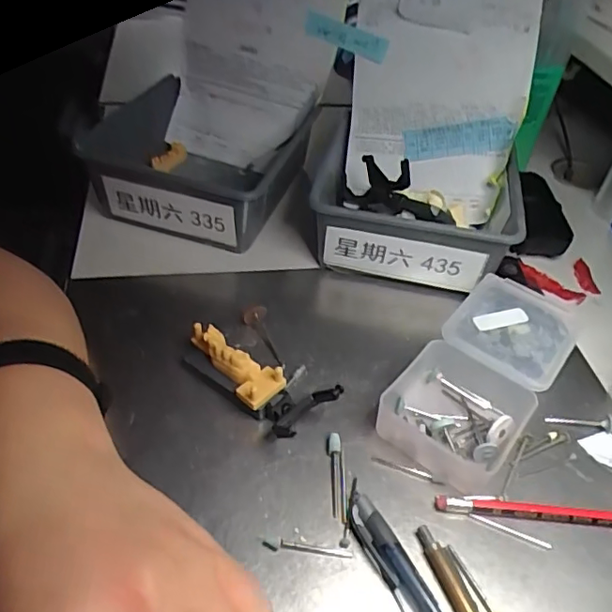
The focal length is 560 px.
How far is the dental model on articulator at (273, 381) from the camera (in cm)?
34.5
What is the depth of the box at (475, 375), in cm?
36.3
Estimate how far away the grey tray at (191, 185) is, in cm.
48.3
